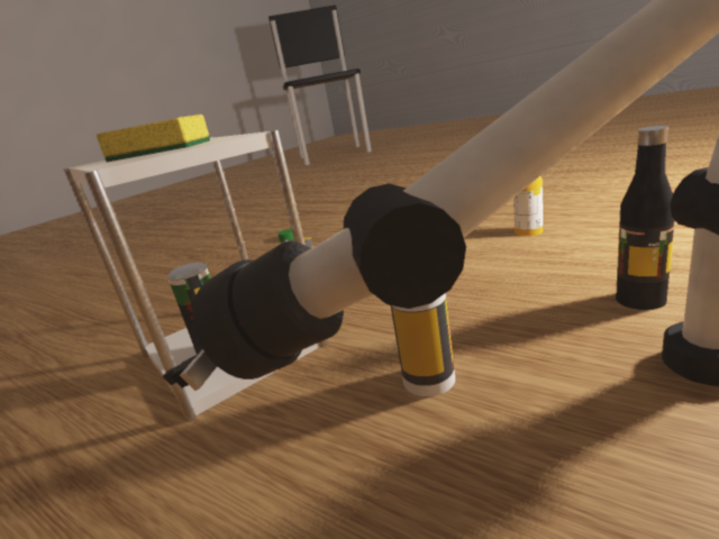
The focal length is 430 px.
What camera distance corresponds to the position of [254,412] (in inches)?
20.73

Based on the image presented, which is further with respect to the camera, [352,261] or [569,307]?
[569,307]

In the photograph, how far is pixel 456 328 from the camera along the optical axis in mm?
620

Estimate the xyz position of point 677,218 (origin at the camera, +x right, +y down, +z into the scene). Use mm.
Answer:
(312, -50, 425)

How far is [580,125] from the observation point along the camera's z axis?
26.3 centimetres

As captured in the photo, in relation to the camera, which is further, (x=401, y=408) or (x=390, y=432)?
(x=401, y=408)

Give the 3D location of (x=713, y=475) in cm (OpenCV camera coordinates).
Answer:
(28.5, 16.6, 35.0)

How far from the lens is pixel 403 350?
0.488 meters

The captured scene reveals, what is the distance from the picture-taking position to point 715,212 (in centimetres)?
38.3

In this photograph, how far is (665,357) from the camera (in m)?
0.469

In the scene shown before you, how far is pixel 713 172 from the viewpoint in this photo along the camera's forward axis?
38.9cm

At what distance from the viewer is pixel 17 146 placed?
2.185 m

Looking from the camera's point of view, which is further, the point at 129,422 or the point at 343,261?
the point at 129,422

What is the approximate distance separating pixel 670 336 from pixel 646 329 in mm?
79

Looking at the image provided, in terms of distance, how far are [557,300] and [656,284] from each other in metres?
0.124

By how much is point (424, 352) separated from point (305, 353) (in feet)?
0.703

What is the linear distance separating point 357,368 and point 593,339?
0.298 meters
